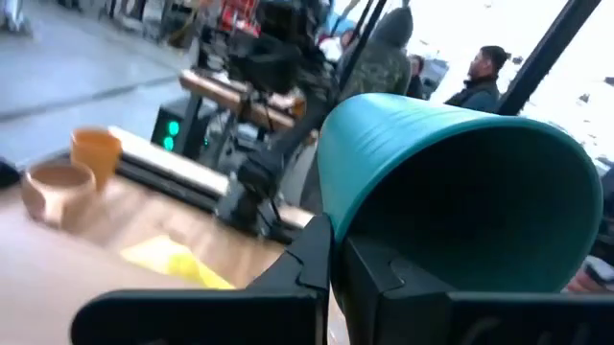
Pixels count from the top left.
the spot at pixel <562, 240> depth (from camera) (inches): 4.3
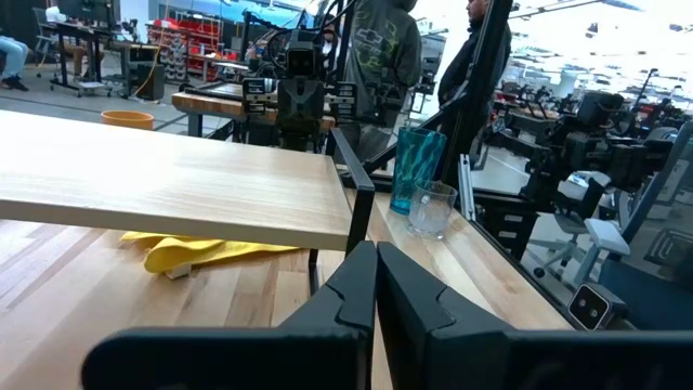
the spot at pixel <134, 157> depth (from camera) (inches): 11.4
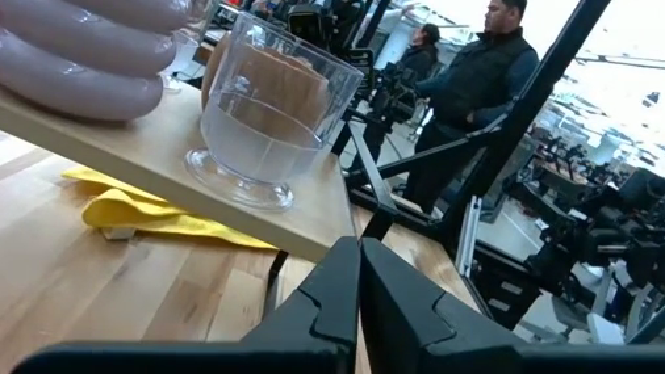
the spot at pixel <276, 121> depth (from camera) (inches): 8.6
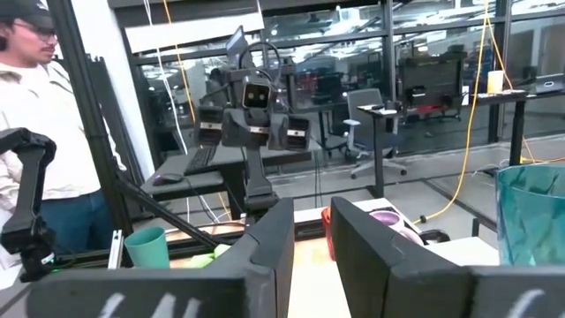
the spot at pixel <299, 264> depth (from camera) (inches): 26.9
